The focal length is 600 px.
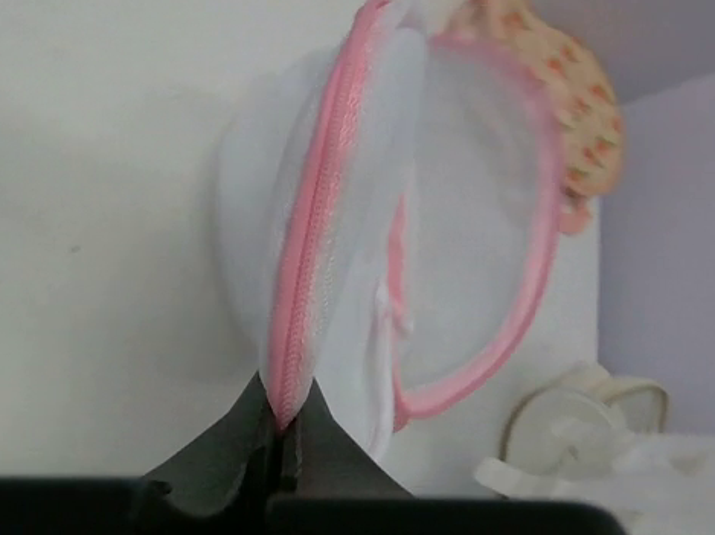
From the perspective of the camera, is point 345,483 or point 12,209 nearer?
point 345,483

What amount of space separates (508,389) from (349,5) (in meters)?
0.35

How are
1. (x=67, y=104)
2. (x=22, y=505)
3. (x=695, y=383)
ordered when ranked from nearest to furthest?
1. (x=22, y=505)
2. (x=67, y=104)
3. (x=695, y=383)

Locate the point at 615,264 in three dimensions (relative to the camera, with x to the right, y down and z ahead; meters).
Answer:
(0.325, -0.003, 0.779)

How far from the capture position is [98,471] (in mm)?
274

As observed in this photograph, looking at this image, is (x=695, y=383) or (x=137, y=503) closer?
(x=137, y=503)

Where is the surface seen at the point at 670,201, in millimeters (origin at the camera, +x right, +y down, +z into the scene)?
(377, -78, 754)

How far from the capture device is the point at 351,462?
86 millimetres

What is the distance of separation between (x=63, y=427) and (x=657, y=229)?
711mm

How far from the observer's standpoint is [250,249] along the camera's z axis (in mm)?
359

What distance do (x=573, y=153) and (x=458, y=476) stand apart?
36.7cm

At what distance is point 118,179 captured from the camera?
0.998 feet

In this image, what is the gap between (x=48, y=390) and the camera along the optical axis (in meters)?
0.26

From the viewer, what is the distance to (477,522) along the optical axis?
32 millimetres

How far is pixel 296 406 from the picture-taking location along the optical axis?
0.11 metres

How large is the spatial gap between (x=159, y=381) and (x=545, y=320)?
17.06 inches

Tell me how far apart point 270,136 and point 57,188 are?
0.14 m

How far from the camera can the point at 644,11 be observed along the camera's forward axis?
671mm

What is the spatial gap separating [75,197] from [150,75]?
85mm

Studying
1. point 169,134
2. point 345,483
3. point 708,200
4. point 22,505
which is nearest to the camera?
point 22,505

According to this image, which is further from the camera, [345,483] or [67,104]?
[67,104]

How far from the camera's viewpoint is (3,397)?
0.25 metres

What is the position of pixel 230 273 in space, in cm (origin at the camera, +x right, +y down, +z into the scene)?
(-7.5, 0.4, 34.7)
